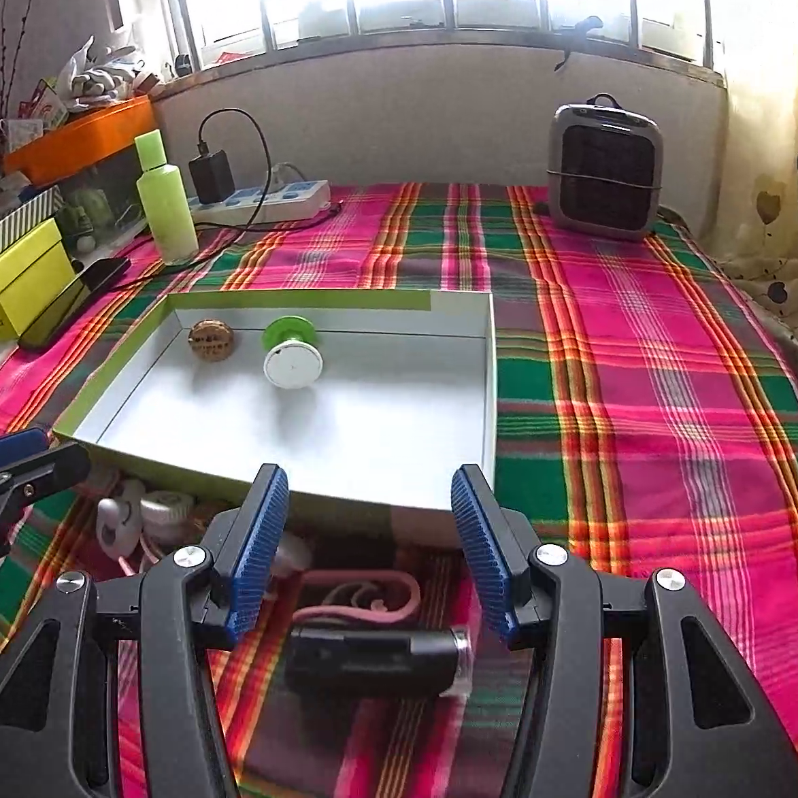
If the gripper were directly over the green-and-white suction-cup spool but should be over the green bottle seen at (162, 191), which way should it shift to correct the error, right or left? left
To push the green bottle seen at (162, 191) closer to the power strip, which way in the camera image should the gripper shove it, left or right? right
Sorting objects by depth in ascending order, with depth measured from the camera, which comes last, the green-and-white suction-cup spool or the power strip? the power strip
